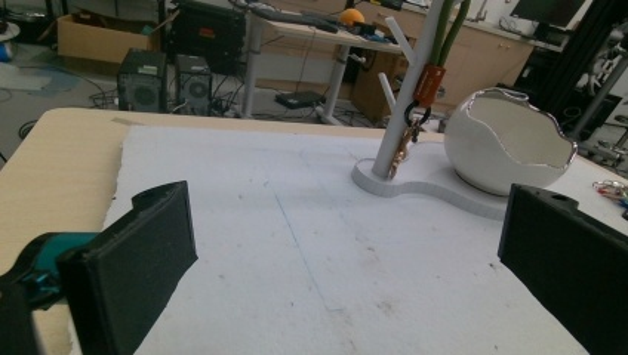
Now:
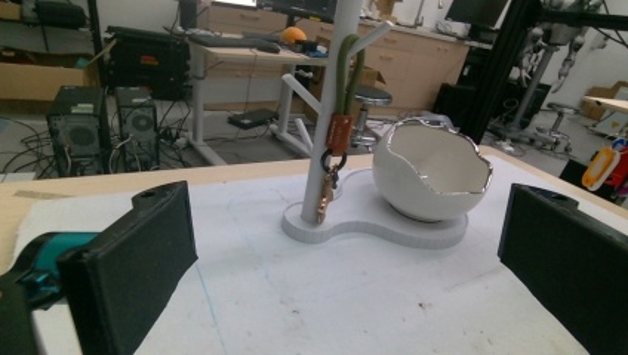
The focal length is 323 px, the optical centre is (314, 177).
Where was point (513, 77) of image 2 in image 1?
[579, 84]
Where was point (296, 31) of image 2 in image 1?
[356, 13]
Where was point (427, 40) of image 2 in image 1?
[488, 36]
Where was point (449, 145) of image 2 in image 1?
[529, 121]
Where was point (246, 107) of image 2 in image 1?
[296, 86]
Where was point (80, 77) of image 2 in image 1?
[145, 43]
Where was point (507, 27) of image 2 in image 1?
[588, 22]
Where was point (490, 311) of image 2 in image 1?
hidden
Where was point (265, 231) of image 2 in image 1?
[337, 179]
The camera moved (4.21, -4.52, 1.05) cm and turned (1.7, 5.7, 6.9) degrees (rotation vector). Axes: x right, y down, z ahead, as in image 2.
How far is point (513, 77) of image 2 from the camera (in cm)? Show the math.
Match in image 1: (579, 84)
Lens distortion: small
Corrected for the turn = (579, 84) rotated by (-1.7, -5.7, -6.9) degrees = (516, 74)
Shift in x = 516 − 513 = 3 px, too small to triangulate
Depth ≈ 334.9 cm
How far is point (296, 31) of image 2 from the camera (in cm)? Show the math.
Match in image 1: (356, 13)
Lens distortion: small
Corrected for the turn = (356, 13) rotated by (-1.7, -5.7, -6.9) degrees = (304, 24)
Shift in x = 304 − 296 = 8 px, too small to triangulate
Depth ≈ 170.1 cm
